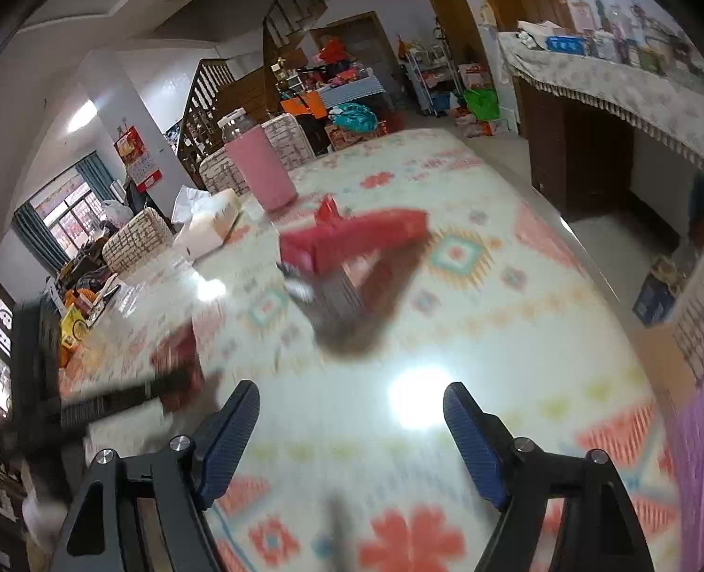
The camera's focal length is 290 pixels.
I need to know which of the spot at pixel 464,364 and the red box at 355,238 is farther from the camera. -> red box at 355,238
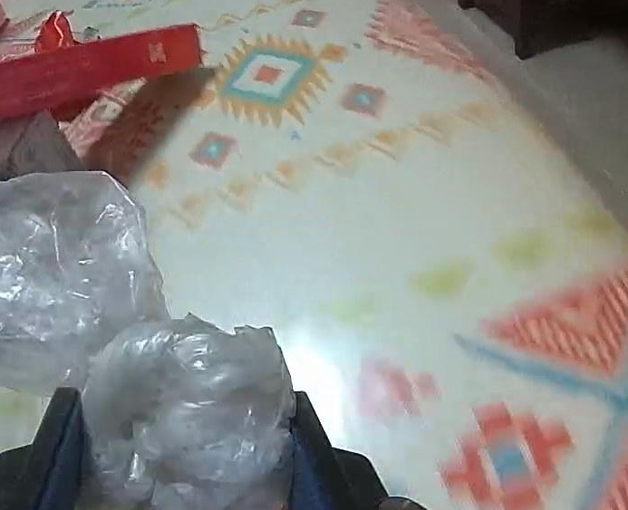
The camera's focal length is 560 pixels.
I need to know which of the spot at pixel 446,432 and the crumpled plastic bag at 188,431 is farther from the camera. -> spot at pixel 446,432
